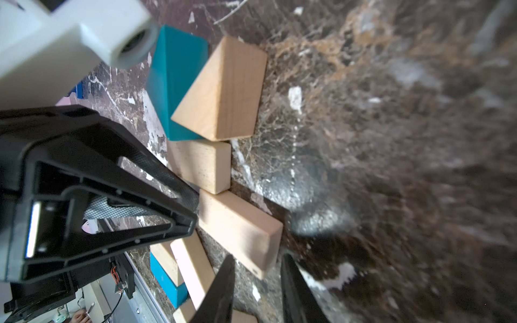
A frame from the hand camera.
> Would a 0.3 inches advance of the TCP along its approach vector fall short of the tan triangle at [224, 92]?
yes
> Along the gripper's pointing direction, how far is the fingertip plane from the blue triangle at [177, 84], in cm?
Something like 5.0 centimetres.
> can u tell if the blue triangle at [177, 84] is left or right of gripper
Left, as far as I can tell.
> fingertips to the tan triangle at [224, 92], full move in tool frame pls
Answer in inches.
Go 0.6 inches left, 3.1 inches up and 0.8 inches forward.
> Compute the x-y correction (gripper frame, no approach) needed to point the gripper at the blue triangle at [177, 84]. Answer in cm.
Shift 4.7 centimetres left and 7.9 centimetres up.
